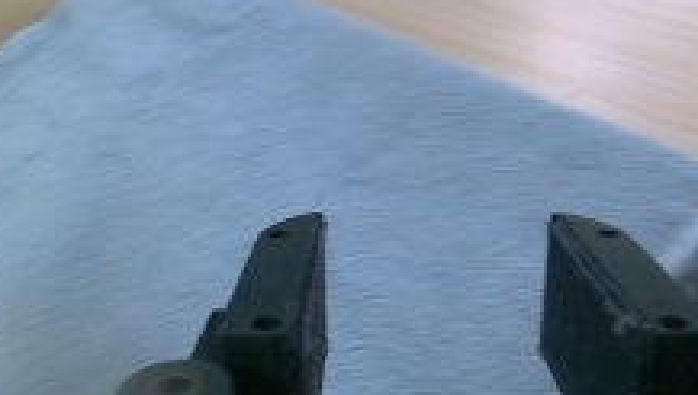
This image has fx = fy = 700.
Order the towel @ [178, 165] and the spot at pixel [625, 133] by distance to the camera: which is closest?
the spot at pixel [625, 133]
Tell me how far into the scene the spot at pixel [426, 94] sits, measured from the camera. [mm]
approximately 289mm
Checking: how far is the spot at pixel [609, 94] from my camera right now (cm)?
approximately 27.4cm
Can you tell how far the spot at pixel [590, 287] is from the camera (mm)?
approximately 83mm
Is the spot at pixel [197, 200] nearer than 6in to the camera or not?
no
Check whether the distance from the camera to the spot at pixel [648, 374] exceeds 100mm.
no
